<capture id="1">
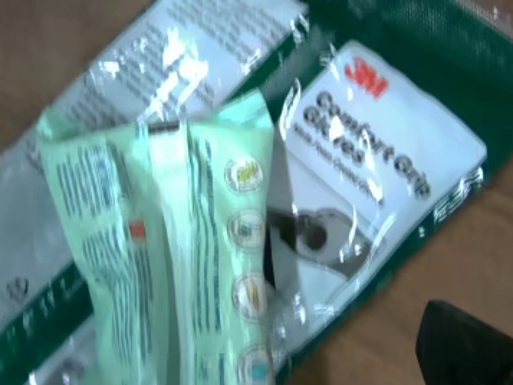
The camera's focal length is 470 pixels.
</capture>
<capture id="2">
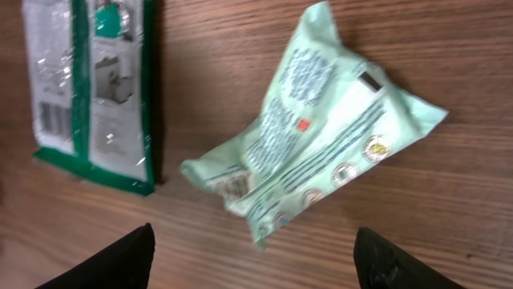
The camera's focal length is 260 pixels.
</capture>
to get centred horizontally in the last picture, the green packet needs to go left.
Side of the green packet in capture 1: left.
